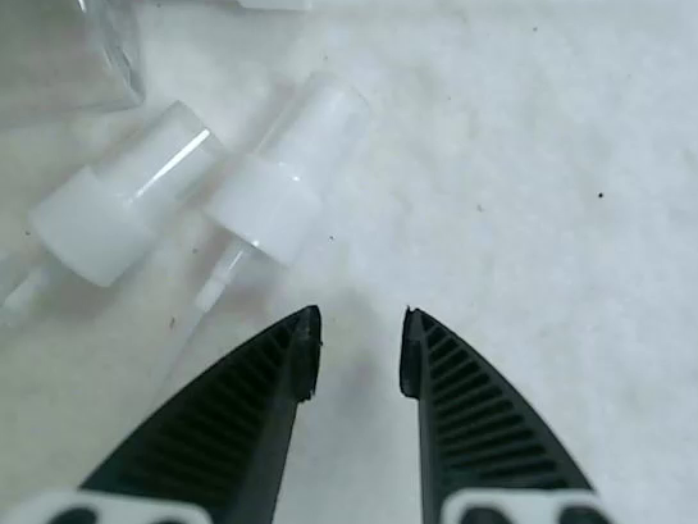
farther from camera: the surface at <363, 74> or the surface at <437, 355>?
The surface at <363, 74>

At what distance from the camera does the surface at <241, 1> appear?
Around 14.1 cm

I need to know if the surface at <635, 160> is closer than 30 cm to the camera. (Y/N)
Y

Can you tell how far the surface at <509, 54> is from the camera?
Around 15.0 cm

what is distance between the surface at <305, 213> and the surface at <241, 1>
Around 5.6 cm

Less than 30 cm between the lens and the surface at <305, 213>? (Y/N)
Y

